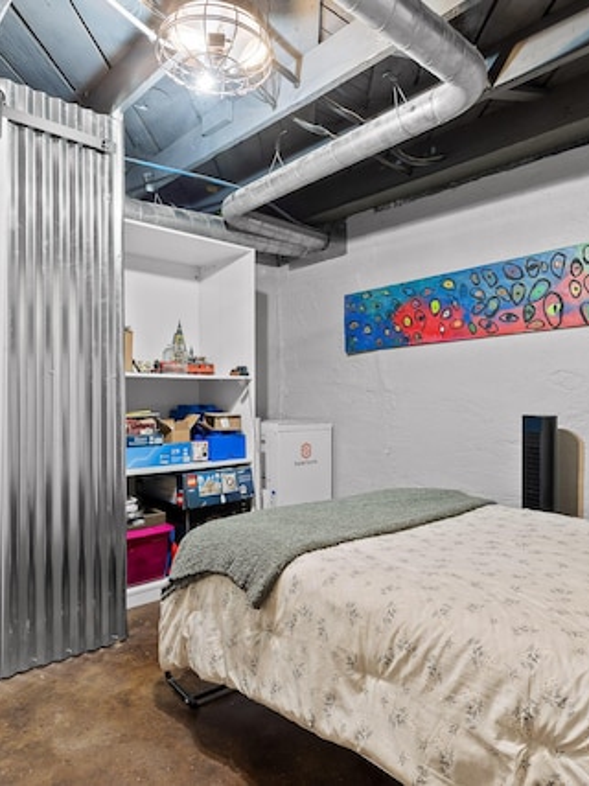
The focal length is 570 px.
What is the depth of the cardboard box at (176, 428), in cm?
335.7
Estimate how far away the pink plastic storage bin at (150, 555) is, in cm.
317.6
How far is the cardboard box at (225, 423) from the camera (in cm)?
352.7
